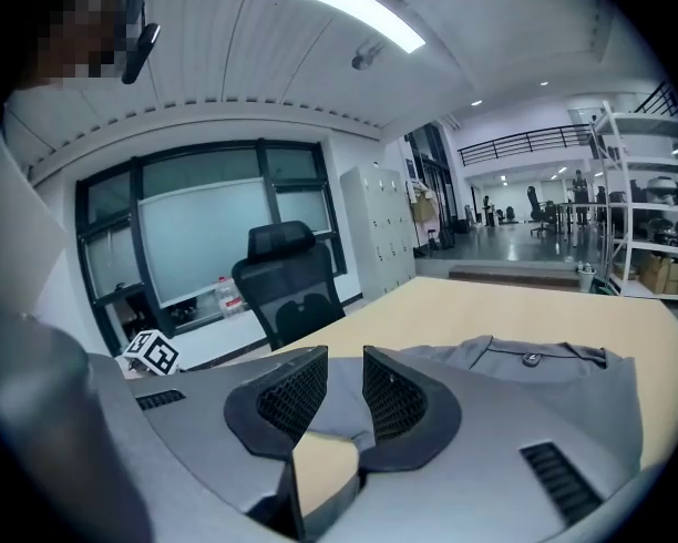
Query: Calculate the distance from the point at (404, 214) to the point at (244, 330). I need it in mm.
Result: ~2726 mm
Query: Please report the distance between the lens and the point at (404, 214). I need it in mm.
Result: ~2399 mm
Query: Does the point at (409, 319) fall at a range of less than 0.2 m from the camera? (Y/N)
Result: N
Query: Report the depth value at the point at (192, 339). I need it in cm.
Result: ~152.2 cm
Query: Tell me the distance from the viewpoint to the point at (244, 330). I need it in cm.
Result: ~177.1 cm
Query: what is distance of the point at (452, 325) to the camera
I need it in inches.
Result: ~14.8 in
